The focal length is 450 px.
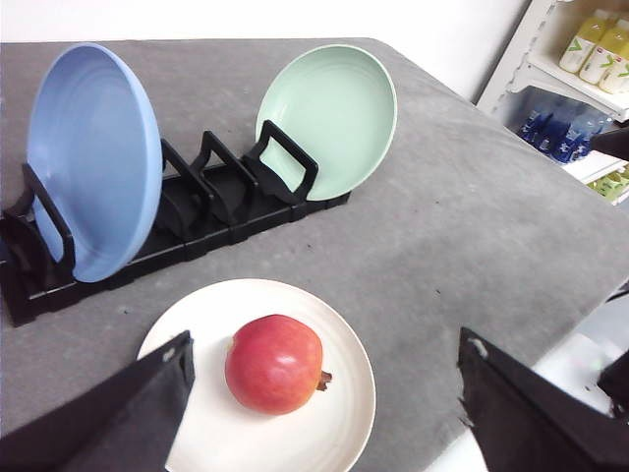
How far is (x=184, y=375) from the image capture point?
0.368 feet

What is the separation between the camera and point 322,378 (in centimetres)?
40.6

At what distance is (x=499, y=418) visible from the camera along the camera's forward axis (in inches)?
3.90

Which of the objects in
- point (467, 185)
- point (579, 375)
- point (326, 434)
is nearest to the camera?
point (326, 434)

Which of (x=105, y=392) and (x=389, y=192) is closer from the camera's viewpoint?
(x=105, y=392)

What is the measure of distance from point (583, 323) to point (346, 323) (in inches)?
13.58

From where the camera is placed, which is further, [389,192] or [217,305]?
[389,192]

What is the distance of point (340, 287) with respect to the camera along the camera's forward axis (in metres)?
0.510

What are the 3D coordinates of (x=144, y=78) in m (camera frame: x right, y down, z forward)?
(-0.283, -0.245, 0.699)

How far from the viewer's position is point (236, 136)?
664 mm

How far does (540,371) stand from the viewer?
1.662 ft

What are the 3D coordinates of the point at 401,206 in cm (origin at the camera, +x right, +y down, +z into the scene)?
(11.0, -4.3, 65.7)

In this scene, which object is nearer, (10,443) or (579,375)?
(10,443)

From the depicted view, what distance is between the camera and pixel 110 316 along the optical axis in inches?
16.02

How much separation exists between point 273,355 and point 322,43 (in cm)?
86.2

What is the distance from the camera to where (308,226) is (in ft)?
1.864

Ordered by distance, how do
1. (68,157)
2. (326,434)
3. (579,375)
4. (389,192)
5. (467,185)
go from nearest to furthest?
(326,434) → (68,157) → (579,375) → (389,192) → (467,185)

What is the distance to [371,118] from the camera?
1.822ft

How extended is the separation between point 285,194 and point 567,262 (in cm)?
43.8

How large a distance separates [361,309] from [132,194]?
0.858ft

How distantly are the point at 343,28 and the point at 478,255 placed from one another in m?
0.704

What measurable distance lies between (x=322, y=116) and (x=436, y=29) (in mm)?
870

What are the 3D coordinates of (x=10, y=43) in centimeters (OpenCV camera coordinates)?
(-47.1, -28.5, 66.1)
